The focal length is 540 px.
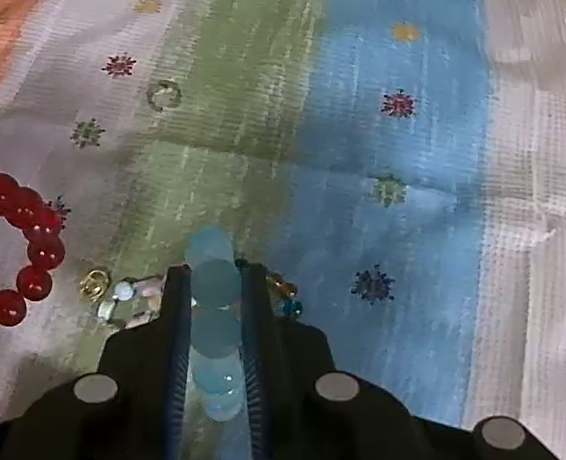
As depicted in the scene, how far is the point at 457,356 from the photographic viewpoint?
0.889ft

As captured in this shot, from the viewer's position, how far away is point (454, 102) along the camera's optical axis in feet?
1.091

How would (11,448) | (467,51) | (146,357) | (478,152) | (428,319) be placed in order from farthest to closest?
(467,51) > (478,152) > (428,319) > (146,357) > (11,448)

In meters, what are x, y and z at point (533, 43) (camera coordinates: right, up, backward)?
(0.190, 0.130, -0.353)

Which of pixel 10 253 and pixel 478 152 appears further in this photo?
pixel 478 152

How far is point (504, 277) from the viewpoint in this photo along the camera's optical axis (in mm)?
288

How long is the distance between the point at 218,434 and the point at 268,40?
255 millimetres

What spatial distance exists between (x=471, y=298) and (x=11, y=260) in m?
0.263

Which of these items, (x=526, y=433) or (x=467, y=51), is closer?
(x=526, y=433)

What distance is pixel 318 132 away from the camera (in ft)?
1.079

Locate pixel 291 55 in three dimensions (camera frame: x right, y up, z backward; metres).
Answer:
(0.007, 0.116, -0.350)

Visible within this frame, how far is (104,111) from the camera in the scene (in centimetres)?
33.6

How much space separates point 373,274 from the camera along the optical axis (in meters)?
0.291

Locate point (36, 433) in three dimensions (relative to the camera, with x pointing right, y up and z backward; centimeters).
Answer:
(-3.4, -3.1, -6.8)

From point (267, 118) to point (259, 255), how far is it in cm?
9.1

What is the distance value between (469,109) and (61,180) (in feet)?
0.866

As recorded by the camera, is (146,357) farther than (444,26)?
No

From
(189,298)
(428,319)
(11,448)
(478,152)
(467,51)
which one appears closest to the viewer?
(11,448)

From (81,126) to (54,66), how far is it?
63mm

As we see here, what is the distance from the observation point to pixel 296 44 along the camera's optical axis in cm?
35.4

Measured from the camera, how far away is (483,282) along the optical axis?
28.7cm

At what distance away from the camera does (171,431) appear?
7.8 centimetres

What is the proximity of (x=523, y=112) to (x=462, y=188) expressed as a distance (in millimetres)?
75
